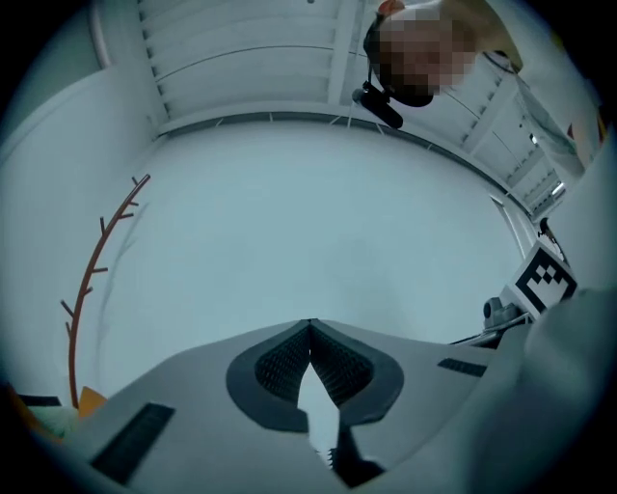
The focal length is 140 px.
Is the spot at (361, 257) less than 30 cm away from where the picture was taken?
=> no
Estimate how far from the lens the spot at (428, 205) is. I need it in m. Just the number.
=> 0.757
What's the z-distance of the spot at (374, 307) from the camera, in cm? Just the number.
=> 47.1
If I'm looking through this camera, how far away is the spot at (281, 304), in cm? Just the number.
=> 45.8
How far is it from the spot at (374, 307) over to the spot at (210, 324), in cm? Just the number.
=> 56.6
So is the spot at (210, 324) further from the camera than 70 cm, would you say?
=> no
